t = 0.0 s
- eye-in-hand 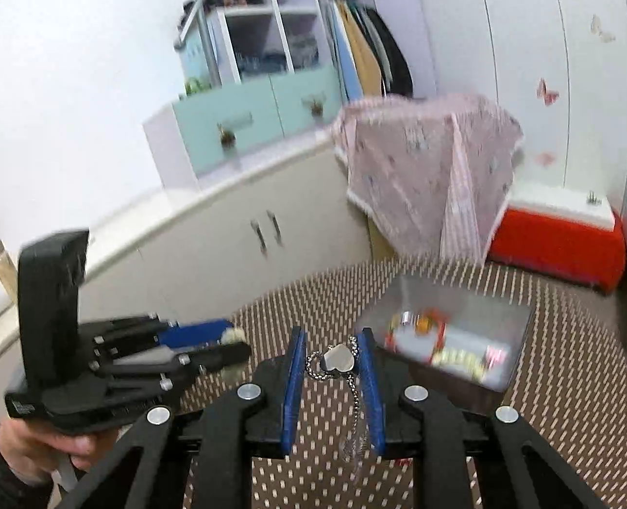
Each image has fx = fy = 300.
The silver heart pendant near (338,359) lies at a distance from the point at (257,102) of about 1003mm.
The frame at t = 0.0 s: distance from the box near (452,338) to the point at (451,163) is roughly 755mm
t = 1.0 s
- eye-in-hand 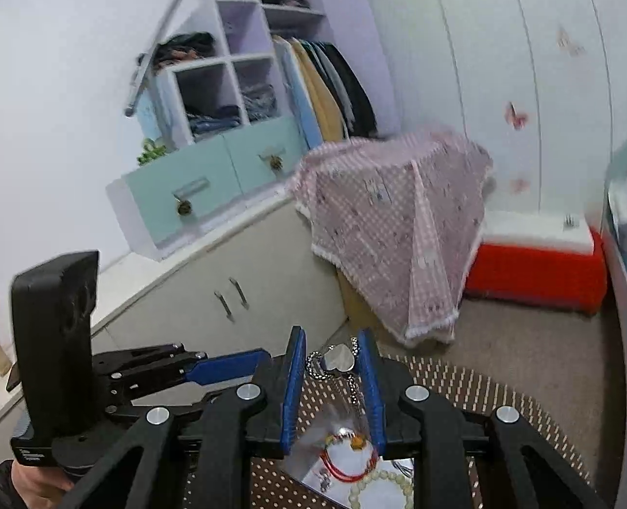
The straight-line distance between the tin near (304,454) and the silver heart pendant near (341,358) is 218mm.
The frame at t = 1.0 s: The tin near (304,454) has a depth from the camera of 258mm.
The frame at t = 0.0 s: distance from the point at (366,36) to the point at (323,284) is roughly 1270mm
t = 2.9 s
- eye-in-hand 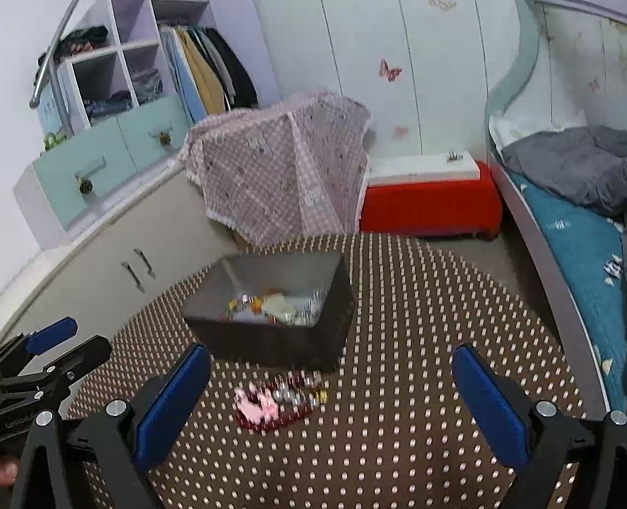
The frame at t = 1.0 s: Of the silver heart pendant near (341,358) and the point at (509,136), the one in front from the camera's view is the silver heart pendant near (341,358).
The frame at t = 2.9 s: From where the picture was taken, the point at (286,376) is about 259mm away.
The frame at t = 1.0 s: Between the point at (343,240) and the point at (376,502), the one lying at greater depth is the point at (343,240).
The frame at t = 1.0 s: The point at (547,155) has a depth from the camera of 1057mm.
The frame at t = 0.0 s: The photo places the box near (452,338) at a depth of 281mm.
